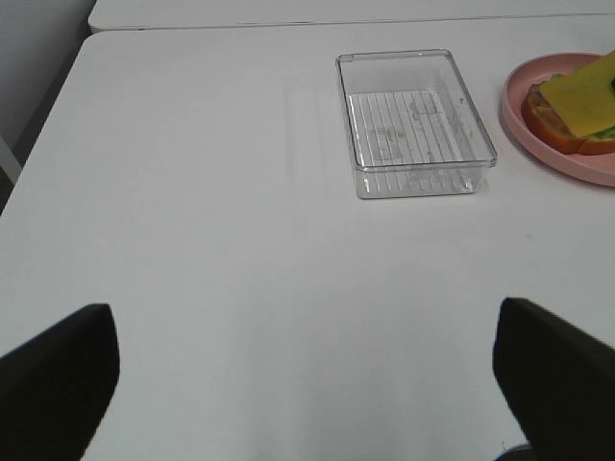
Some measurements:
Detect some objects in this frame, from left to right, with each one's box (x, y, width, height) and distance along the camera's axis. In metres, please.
clear plastic basket: [336, 49, 161, 150], 0.547 m
pink plate: [502, 53, 113, 134], 0.468 m
sandwich: [521, 51, 94, 104], 0.499 m

